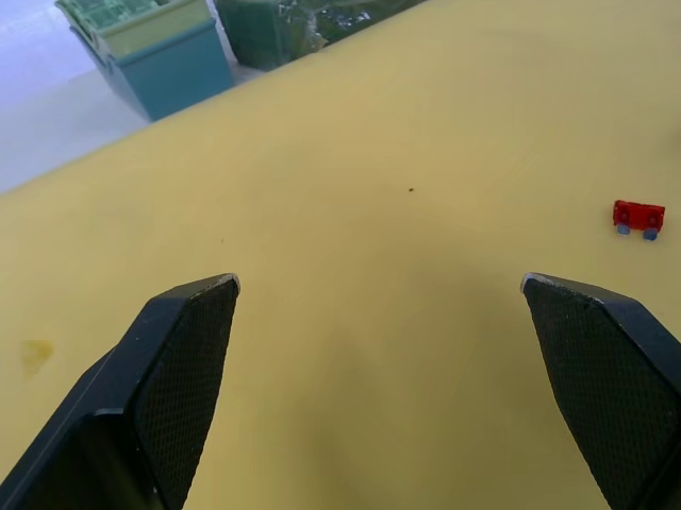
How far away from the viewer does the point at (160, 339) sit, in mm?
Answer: 65 millimetres
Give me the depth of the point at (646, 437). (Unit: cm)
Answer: 6.2 centimetres
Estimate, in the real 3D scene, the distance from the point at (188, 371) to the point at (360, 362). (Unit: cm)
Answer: 7.1 centimetres
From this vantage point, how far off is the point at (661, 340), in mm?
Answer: 65 millimetres
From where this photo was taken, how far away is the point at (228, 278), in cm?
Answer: 9.7 centimetres
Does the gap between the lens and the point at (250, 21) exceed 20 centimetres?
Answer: Yes
